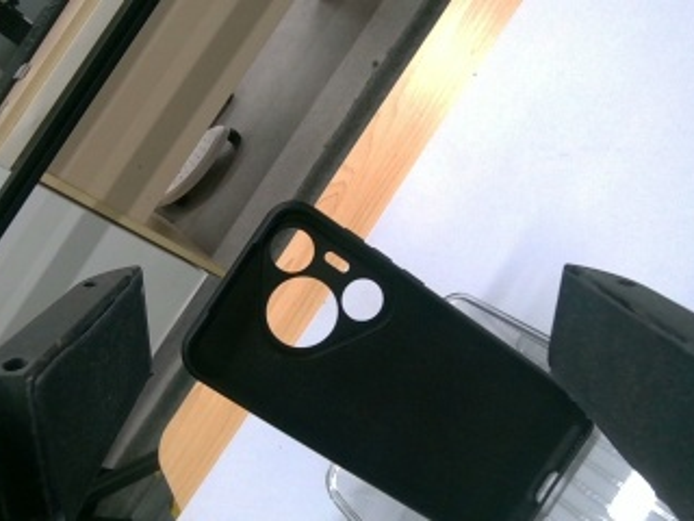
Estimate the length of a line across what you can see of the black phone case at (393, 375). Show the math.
Physical size ≈ 7.7 cm
Edges: (337, 461), (443, 302)
Size in pixels = √((443 - 337)² + (461 - 302)²) = 191 px
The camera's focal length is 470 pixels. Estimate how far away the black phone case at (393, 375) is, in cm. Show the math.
Distance from the camera = focal length × physical size / size in pixels = 470 × 7.7 / 191 = 18.9 cm
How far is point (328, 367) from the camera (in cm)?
18.8
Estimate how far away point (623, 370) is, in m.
0.076
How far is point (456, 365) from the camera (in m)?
0.194
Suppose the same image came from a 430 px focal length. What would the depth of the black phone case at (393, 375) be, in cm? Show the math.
Distance from the camera = focal length × physical size / size in pixels = 430 × 7.7 / 191 = 17.3 cm
